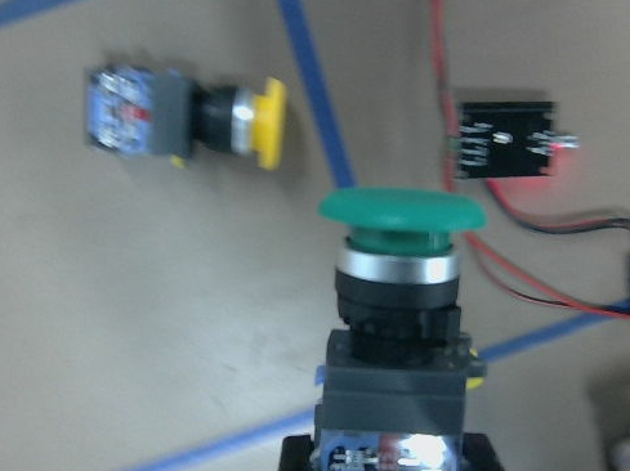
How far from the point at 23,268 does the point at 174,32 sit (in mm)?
141

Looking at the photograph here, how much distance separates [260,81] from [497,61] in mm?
119

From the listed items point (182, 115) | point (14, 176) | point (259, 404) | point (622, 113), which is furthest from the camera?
point (259, 404)

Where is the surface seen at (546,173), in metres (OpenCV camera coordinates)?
(0.122, -0.033, 0.311)

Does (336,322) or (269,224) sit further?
(336,322)

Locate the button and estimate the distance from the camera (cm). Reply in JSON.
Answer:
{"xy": [396, 330], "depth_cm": 12.6}

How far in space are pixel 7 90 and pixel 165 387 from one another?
173 mm

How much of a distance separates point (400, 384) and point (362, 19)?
0.691 feet

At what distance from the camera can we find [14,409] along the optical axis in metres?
0.33

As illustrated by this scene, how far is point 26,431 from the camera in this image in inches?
13.35

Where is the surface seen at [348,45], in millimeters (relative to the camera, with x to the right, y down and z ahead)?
(16, -91, 289)

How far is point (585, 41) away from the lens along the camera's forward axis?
0.30m

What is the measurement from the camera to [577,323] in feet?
1.13

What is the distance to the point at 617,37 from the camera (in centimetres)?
30.2

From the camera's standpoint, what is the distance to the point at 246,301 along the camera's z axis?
32.8 cm

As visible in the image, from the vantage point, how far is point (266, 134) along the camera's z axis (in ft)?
0.91

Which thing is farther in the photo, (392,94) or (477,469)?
(392,94)

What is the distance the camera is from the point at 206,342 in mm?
333
